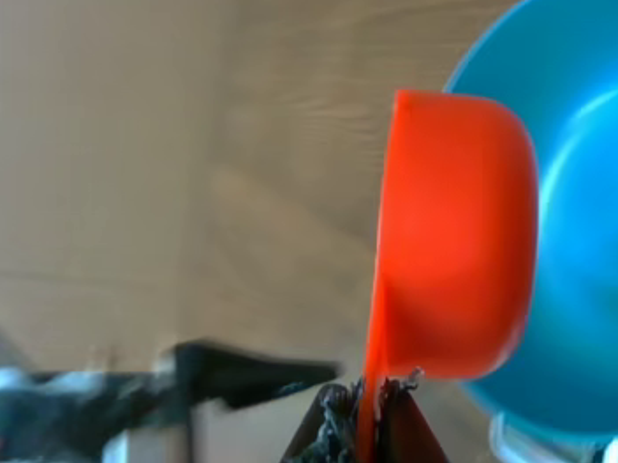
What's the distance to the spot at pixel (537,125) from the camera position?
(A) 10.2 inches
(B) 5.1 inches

(A) 10.2 inches

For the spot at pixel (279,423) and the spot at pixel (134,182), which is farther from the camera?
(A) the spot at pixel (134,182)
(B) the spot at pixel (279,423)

(A) the spot at pixel (134,182)

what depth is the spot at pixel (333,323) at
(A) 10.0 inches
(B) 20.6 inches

(B) 20.6 inches

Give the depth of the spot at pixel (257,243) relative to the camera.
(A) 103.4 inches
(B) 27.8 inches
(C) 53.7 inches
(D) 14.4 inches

(B) 27.8 inches

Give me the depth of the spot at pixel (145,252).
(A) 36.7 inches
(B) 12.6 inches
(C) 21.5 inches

(A) 36.7 inches

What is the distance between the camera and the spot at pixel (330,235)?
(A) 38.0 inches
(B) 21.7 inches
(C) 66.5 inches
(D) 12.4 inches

(B) 21.7 inches

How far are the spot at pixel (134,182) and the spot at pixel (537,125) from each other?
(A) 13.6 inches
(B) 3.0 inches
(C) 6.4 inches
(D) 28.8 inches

(D) 28.8 inches

